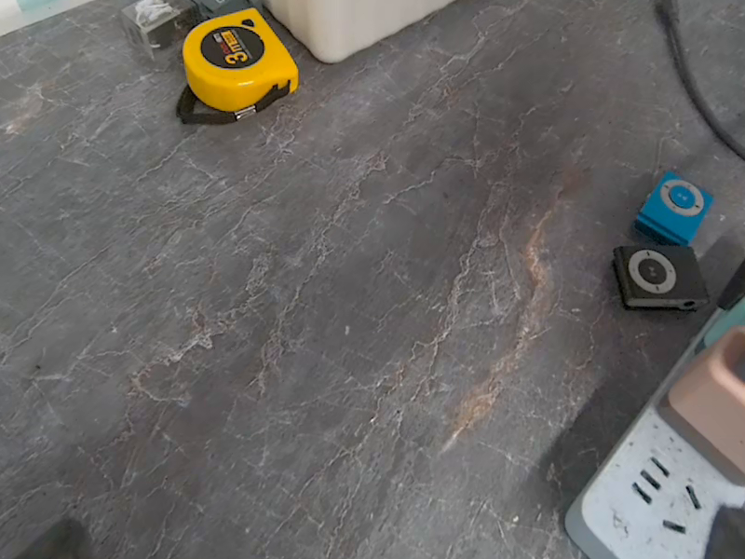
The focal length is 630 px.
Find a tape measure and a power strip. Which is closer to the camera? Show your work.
Tape measure: at (238, 60), depth ≈ 34.2 cm
Power strip: at (655, 494), depth ≈ 23.3 cm
Depths: 23.3 < 34.2
Closer to the camera: power strip
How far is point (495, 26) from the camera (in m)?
0.416
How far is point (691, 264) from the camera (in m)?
0.309
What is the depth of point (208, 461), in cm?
25.2
